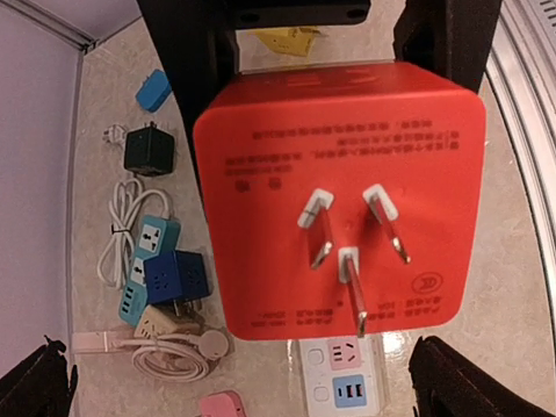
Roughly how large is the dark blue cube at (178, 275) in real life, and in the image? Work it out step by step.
True span ~ 7.5 cm
Opposite edges: (146, 279), (204, 273)
Span in pixels = sqrt((204 - 146)**2 + (279 - 273)**2) = 58 px
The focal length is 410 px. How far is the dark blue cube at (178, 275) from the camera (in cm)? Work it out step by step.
Distance = focal length * true span / span in pixels = 410 * 7.5 / 58 = 53.0 cm
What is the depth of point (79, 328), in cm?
64.0
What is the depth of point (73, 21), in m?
0.866
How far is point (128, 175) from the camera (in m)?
0.661
